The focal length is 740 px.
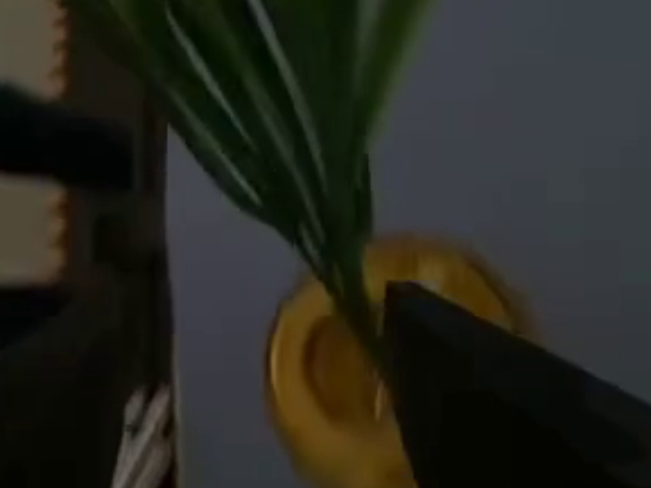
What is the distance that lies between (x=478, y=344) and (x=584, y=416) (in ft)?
0.057

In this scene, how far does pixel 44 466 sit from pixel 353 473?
140mm

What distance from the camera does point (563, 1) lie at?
0.285 metres

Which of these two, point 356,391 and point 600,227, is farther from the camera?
point 600,227

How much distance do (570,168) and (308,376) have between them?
126 mm

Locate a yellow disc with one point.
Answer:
(351, 367)

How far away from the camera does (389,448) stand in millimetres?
192

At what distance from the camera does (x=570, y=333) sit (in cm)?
26.4

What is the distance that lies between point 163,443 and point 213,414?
0.98 inches

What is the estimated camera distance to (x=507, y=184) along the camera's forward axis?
28.0cm

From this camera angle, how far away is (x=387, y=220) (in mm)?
293

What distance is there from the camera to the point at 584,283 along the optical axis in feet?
0.871

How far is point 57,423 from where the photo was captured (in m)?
0.065

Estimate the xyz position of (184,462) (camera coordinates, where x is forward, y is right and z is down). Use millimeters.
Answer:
(305, -59, 90)

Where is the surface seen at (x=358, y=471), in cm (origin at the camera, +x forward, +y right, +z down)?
(19.3, 0.7, 5.6)

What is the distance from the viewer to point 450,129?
0.956 ft

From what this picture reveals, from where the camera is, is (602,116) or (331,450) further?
(602,116)

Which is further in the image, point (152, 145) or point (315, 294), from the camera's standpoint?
point (152, 145)
